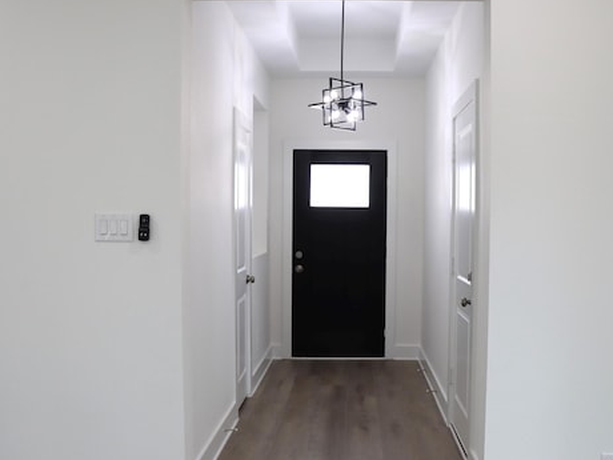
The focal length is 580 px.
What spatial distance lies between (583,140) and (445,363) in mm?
2042

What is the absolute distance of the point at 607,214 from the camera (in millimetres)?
2207

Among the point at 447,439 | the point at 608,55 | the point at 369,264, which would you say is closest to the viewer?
the point at 608,55

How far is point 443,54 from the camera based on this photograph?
4080mm

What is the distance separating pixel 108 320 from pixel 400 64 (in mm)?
3337

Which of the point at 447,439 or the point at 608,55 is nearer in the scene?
the point at 608,55

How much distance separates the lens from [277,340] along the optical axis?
17.4 ft

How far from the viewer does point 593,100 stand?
2.20 meters

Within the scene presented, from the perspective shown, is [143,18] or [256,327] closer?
[143,18]

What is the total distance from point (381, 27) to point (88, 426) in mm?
3502

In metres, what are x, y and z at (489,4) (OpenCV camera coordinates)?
(0.71, -0.87, 2.21)

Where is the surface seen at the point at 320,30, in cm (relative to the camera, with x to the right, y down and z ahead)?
(11, -158, 463)

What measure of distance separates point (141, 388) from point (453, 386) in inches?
77.0

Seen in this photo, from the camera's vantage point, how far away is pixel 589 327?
222 cm

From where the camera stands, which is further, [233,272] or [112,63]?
[233,272]

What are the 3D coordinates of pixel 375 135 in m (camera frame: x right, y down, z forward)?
(0.62, -0.85, 5.23)

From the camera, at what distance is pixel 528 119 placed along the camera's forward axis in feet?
7.23

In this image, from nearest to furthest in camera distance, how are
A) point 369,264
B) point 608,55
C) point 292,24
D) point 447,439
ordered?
point 608,55 < point 447,439 < point 292,24 < point 369,264

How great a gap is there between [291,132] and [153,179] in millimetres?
3014

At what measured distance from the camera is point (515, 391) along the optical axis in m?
2.24

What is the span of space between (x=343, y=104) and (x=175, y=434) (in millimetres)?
2550

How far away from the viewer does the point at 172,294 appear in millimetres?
2344

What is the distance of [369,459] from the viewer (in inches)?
122
